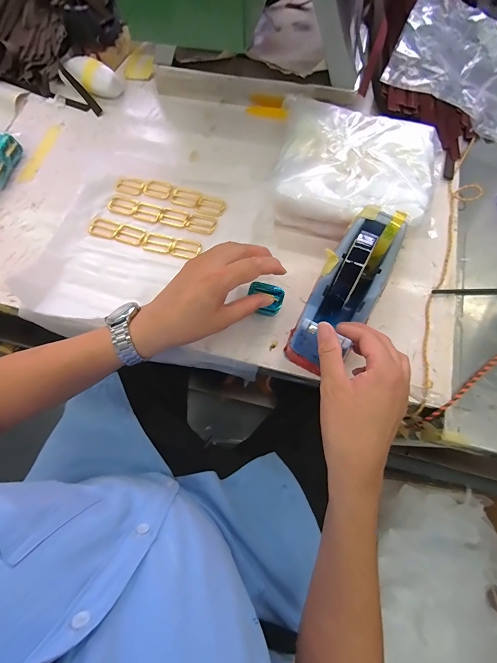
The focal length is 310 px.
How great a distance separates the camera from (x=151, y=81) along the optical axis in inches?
24.12

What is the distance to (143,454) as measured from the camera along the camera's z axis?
1.551 feet

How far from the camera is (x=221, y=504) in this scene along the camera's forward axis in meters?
0.437

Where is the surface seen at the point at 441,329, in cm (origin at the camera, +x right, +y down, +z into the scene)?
(26.0, -0.3, 41.9)

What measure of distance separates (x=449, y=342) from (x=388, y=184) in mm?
232

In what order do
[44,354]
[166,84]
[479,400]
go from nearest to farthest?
[44,354] → [479,400] → [166,84]

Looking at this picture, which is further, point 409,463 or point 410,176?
point 409,463

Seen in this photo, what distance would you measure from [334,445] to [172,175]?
1.607 feet

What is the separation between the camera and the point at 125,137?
1.853 ft

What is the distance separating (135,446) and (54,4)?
33.58 inches

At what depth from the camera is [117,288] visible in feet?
1.493

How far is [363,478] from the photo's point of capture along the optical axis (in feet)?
0.838

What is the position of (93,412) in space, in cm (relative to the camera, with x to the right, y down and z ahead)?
(-25.5, 13.3, 51.1)

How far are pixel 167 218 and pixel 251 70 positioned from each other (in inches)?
11.87

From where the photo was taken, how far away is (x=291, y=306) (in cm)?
45.1

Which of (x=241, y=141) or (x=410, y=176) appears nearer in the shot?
(x=410, y=176)

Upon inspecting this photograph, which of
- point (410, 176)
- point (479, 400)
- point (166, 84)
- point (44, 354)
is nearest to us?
point (44, 354)

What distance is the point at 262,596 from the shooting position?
14.71 inches

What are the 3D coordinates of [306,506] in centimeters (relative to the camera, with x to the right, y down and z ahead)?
(8.4, 25.2, 44.9)

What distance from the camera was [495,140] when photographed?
52.1 centimetres

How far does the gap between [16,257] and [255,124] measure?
455 mm

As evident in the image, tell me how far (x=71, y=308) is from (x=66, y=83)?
49.7 centimetres
